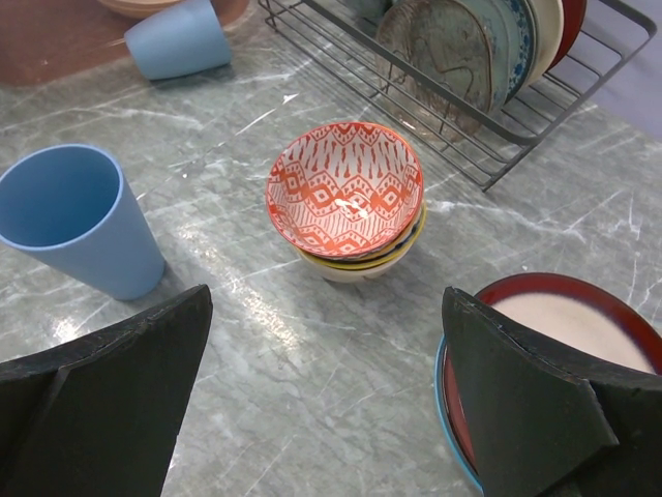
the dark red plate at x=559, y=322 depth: 37.7 centimeters
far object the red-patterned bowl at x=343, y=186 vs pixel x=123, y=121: pixel x=123, y=121
